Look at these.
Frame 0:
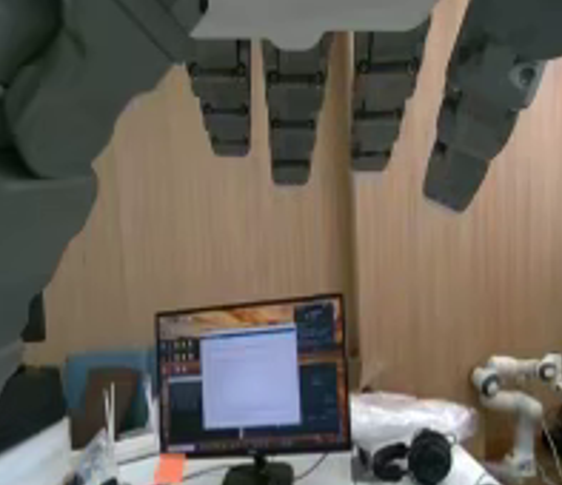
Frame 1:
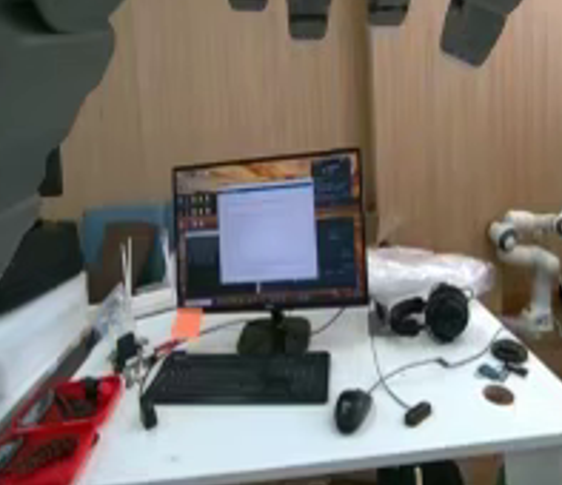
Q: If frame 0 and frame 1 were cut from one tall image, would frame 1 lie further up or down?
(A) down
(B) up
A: A
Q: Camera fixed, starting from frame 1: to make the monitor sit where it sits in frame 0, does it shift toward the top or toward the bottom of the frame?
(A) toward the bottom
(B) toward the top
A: A
